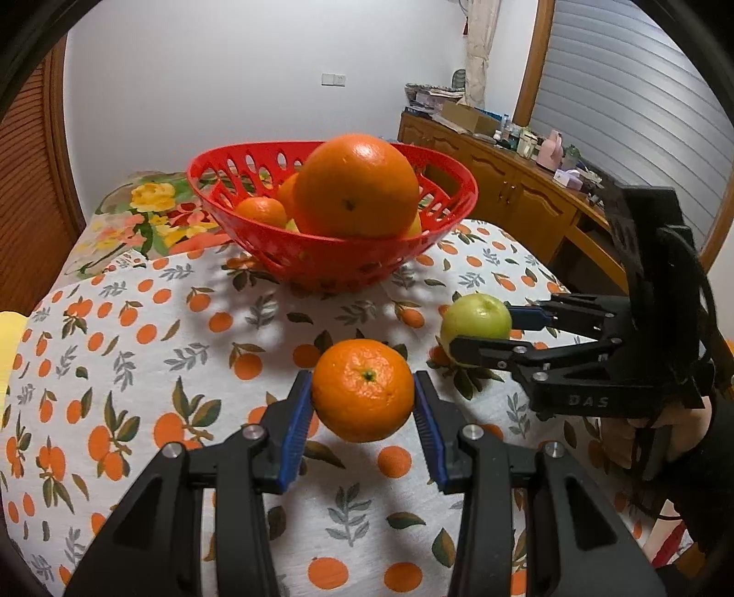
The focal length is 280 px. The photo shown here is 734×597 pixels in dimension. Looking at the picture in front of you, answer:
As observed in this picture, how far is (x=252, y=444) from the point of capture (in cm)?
6.9

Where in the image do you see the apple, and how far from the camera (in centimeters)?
(476,321), 17.2 centimeters

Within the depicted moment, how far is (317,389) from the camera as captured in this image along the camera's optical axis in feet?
0.343

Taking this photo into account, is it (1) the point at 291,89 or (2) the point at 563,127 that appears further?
(1) the point at 291,89

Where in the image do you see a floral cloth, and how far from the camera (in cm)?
[142,216], 73.5 cm

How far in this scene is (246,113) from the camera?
4.758 feet

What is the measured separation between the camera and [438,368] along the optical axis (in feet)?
0.664

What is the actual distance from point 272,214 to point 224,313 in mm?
89

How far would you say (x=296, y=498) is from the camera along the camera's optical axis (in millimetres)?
125

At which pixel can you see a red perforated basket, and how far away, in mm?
(349,261), 167 mm

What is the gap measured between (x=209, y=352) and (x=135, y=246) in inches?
29.64

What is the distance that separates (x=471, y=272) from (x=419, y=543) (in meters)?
0.267

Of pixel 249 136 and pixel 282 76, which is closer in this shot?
pixel 282 76

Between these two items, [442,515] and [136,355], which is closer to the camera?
[442,515]

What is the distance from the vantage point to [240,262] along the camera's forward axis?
0.257 m

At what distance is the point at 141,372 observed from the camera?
15.7 centimetres

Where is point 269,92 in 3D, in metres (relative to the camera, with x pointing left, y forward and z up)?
(0.639, 1.407, 1.420)

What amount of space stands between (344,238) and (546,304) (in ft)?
0.516

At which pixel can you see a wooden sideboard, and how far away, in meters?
(505, 183), 1.250 meters

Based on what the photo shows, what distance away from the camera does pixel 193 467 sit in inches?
2.41

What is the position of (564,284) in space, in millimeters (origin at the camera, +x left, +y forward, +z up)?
(-1188, 1366, 124)
